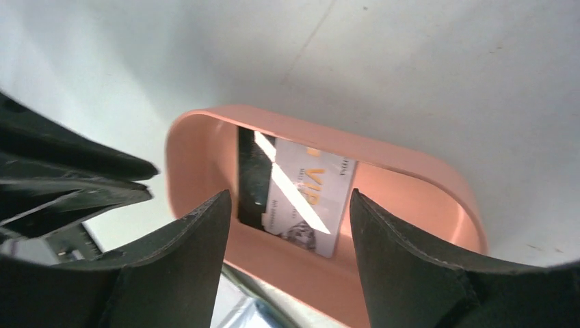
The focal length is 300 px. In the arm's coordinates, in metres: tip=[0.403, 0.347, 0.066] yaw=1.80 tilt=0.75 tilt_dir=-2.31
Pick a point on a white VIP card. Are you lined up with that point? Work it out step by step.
White VIP card: at (310, 179)
Where the gripper would land if lowered vertically: (325, 171)
Error right in the image ≈ -0.009 m
Error up in the image ≈ -0.007 m
Image right, in the arm's axes = (cos(yaw), sin(yaw)) = (cos(1.80), sin(1.80)) = (-0.227, 0.974)
Image up, in the arm's axes = (-sin(yaw), cos(yaw)) = (-0.974, -0.227)
Move = error right × image right + error up × image up = -0.009 × (-0.227, 0.974) + (-0.007) × (-0.974, -0.227) = (0.009, -0.007) m
Goal = tip + move = (0.403, 0.347) + (0.009, -0.007) = (0.412, 0.340) m
Distance to move = √(0.009² + (-0.007)²) = 0.011 m
Lined up (within 0.02 m)? 0.011 < 0.02, so yes
